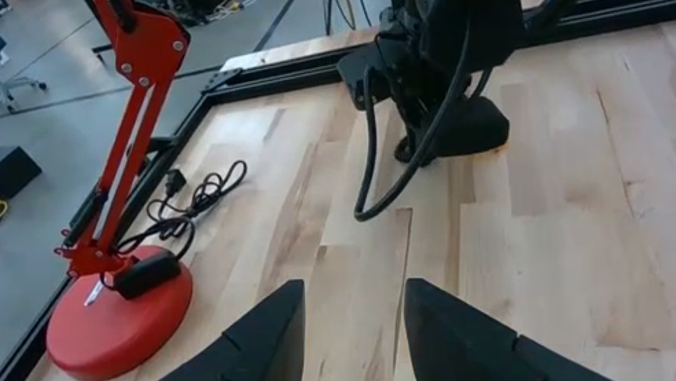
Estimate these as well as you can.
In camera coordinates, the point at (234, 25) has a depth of 450.9 cm.
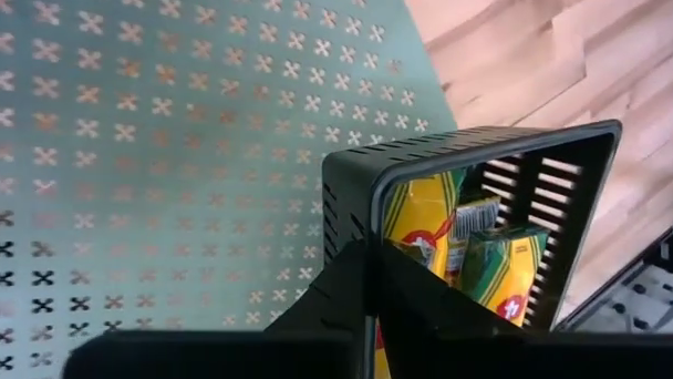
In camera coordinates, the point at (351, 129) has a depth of 32.8 cm.
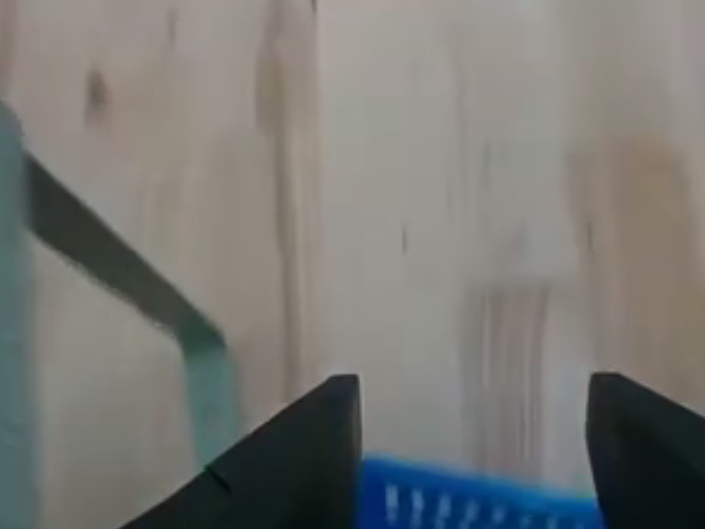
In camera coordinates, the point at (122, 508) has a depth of 24.6 cm.
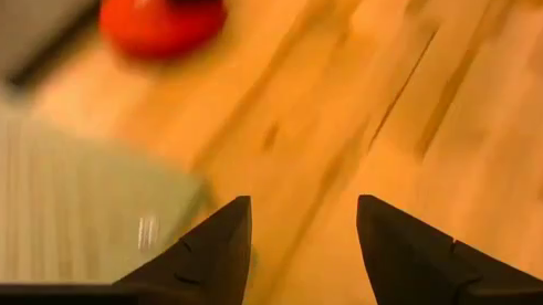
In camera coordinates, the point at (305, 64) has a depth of 36.6 cm.
